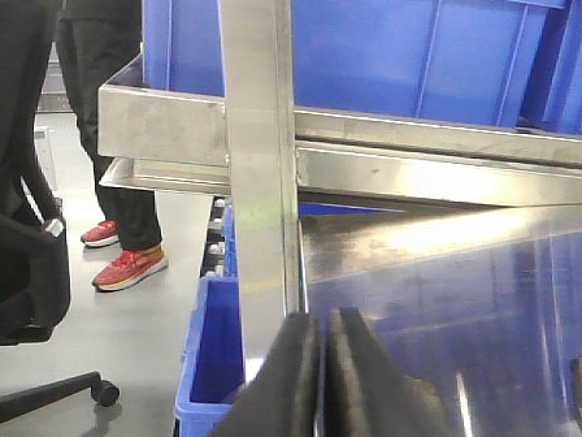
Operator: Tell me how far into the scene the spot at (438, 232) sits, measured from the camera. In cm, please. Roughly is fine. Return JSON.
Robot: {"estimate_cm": 59}
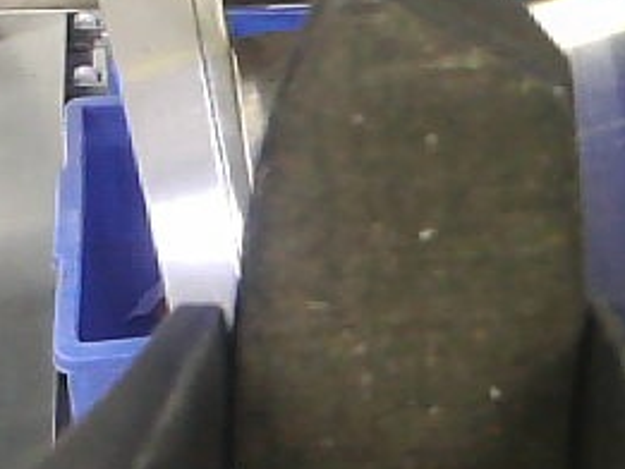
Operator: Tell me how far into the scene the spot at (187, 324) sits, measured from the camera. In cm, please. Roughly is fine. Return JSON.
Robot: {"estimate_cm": 11}
